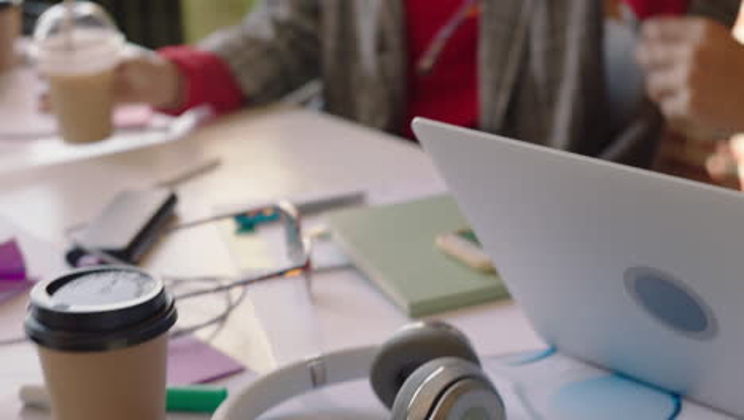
Looking through the camera, the green notebook @ [414, 255] is about 49 inches away.
The z-distance from the camera to the headphone ear cup @ [415, 355] is 40 inches.
Comparing how far the highlighter marker @ [172, 398] and the smartphone on desk @ [127, 225] are from the camera, the farther is the smartphone on desk.
